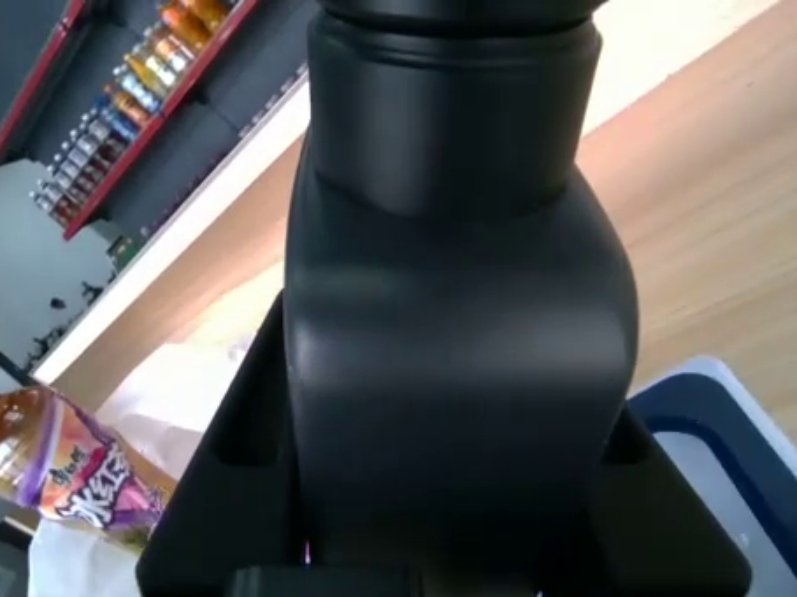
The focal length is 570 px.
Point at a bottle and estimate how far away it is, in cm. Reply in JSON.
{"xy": [51, 462], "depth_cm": 29.8}
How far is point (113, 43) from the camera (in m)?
1.671
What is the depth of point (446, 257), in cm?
5.7
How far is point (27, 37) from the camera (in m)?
1.810
